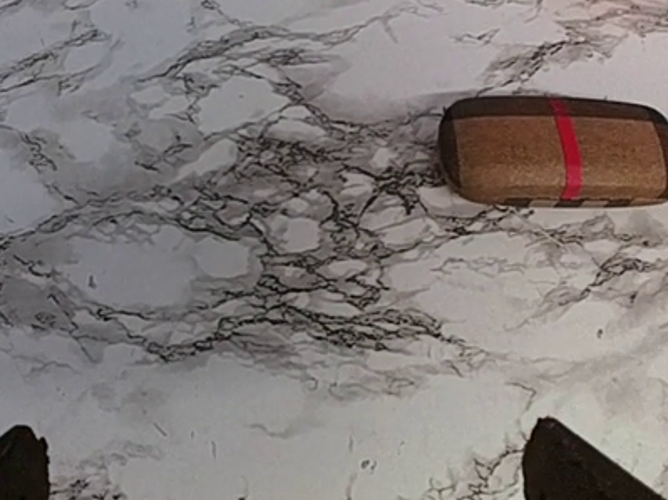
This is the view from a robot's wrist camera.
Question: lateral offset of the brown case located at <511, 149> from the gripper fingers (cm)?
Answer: 12.2 to the right

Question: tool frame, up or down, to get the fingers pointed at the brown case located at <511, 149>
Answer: down

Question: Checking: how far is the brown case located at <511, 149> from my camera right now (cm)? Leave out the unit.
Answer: 28.3

